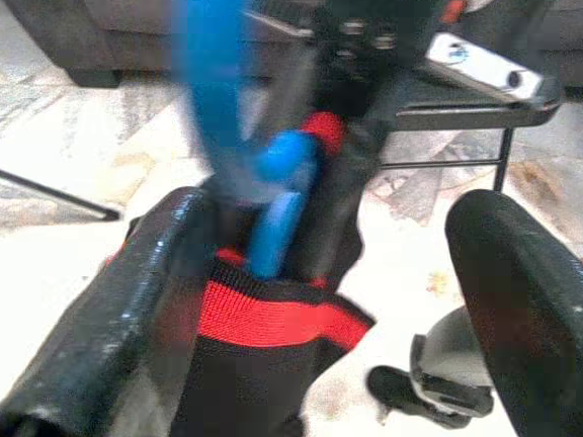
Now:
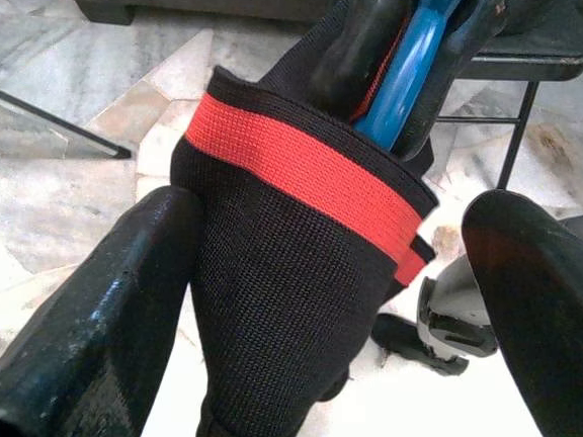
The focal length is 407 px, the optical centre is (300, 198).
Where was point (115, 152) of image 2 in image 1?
[104, 214]
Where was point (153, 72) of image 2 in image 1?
[140, 132]
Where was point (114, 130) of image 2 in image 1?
[102, 193]
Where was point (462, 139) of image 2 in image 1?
[447, 180]
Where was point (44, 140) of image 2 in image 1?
[31, 206]
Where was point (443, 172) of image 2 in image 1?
[431, 214]
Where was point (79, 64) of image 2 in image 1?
[67, 129]
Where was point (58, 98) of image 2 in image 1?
[46, 164]
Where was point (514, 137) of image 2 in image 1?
[497, 177]
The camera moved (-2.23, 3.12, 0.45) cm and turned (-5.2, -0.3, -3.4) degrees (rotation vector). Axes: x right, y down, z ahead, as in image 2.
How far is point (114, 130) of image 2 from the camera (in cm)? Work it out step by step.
Same point in image 1: (102, 193)
Lens distortion: small
With the camera's turn undone = (102, 193) rotated by (5.2, 0.3, 3.4) degrees = (105, 144)
Shift in y = 144 − 130 = 14 px
Pixels from centre = 144 − 198 = -54 px
Depth = (focal length × move down − pixels from centre × move ahead) ÷ shift = (407 × 3.12 − (-54) × 0.45) ÷ 14 = (1269.84 − (-24.3)) ÷ 14 = 1294.14 ÷ 14 = 92.4 cm
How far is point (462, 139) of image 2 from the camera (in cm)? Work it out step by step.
Same point in image 1: (447, 180)
Lens distortion: small
With the camera's turn undone = (447, 180) rotated by (5.2, 0.3, 3.4) degrees = (452, 152)
Shift in y = 152 − 139 = 13 px
Pixels from centre = 152 − 198 = -46 px
Depth = (focal length × move down − pixels from centre × move ahead) ÷ shift = (407 × 3.12 − (-46) × 0.45) ÷ 13 = (1269.84 − (-20.7)) ÷ 13 = 1290.54 ÷ 13 = 99.3 cm
